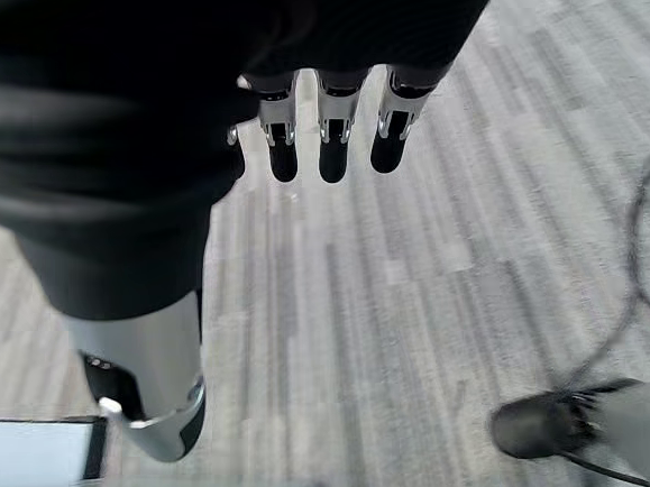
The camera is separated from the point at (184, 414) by 2.8 in.
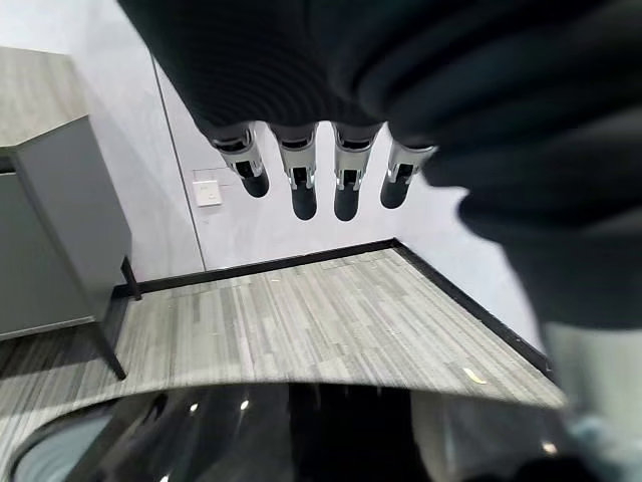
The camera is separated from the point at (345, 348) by 32.7 in.
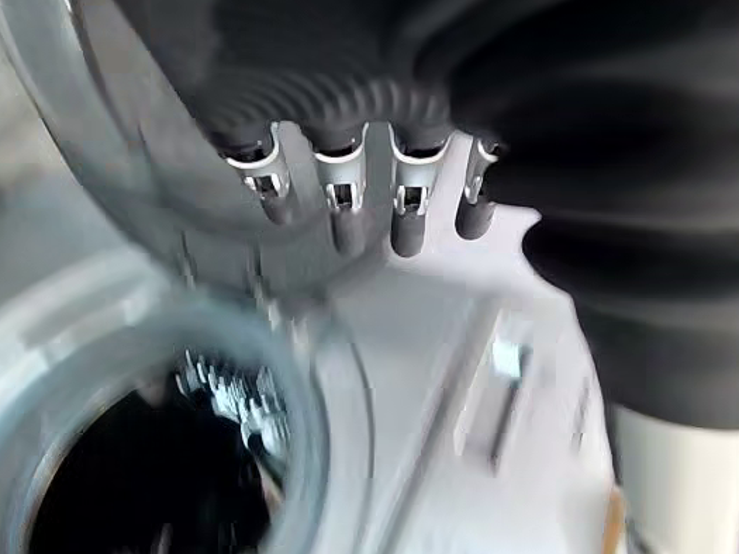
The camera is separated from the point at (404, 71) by 2.9 in.
